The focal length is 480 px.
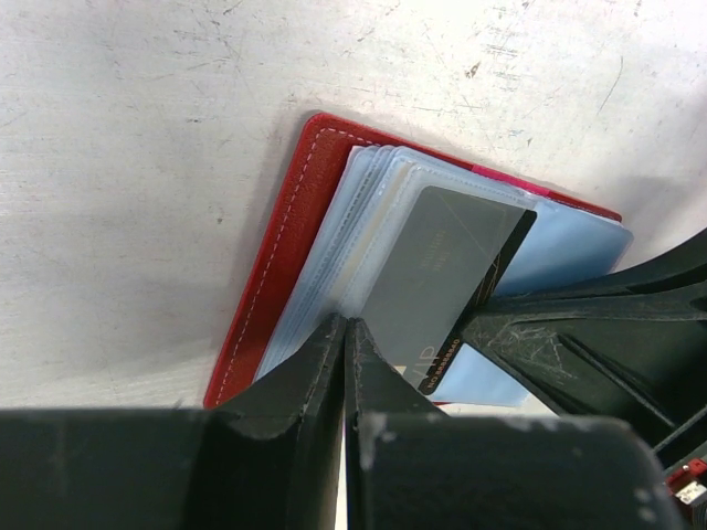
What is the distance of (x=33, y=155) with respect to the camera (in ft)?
0.33

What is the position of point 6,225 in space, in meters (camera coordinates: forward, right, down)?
(0.104, -0.075, -0.008)

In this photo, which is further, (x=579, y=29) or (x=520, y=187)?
(x=520, y=187)

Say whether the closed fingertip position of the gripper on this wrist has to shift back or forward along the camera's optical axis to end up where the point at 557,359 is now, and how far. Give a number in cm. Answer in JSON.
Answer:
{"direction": "forward", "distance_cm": 2.4}

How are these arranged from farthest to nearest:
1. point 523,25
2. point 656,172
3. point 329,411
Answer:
point 656,172, point 523,25, point 329,411

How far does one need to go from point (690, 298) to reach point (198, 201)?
160mm

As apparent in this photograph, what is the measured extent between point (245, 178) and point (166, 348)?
0.183 ft

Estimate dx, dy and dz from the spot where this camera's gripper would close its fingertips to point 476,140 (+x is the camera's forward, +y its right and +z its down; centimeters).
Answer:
(0.3, 4.2, -5.8)

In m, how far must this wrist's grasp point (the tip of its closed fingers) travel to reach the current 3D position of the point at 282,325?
0.02

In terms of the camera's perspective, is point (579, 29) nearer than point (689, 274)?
Yes

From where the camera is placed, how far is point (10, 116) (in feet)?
0.31

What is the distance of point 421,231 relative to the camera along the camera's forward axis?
14.7cm

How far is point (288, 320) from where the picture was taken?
14.9 centimetres

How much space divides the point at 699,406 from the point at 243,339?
0.509ft

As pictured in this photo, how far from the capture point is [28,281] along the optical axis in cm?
11.2

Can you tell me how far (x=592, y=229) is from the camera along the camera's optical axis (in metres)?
0.19

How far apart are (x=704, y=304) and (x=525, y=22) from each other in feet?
0.35

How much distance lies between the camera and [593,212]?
0.20m

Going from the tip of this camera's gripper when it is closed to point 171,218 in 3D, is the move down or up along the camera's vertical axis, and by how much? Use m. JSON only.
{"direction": "up", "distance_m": 0.030}

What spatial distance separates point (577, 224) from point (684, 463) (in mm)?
91

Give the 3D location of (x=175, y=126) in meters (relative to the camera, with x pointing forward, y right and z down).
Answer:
(0.109, -0.040, -0.031)

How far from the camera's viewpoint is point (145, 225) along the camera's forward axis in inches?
4.63

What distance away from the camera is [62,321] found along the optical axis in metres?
0.12

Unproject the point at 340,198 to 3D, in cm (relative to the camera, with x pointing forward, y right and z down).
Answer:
(13.4, -0.3, -1.9)

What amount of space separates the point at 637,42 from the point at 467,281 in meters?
0.10

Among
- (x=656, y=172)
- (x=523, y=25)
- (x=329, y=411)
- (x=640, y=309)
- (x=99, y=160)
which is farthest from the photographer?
(x=656, y=172)

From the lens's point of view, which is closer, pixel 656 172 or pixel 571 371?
pixel 571 371
